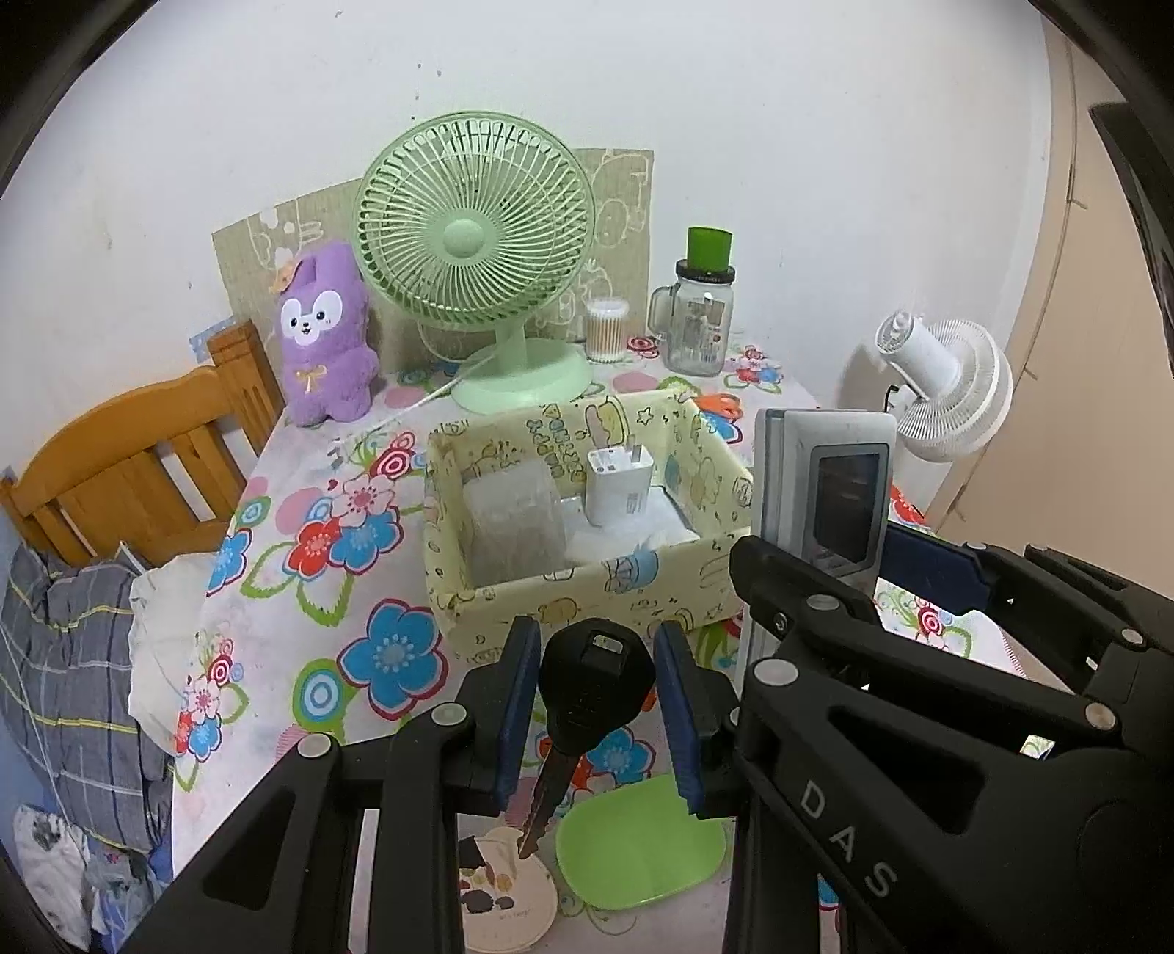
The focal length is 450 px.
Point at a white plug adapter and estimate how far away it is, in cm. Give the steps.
Location: (621, 481)
Opposite edges: (617, 521), (620, 445)
Span in the image = √((620 - 617)² + (521 - 445)²) = 76 px
Real span ≈ 6.1 cm
Distance from the camera = focal length × real span / span in the image = 450 × 6.1 / 76 = 36.1 cm
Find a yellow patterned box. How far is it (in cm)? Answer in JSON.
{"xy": [587, 595], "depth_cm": 22.1}
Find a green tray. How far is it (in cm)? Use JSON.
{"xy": [638, 843], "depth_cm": 19.8}
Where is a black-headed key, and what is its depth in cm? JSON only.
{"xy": [593, 686], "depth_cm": 11.0}
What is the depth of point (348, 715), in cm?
25.3
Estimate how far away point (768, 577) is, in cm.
10.8
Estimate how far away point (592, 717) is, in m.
0.107
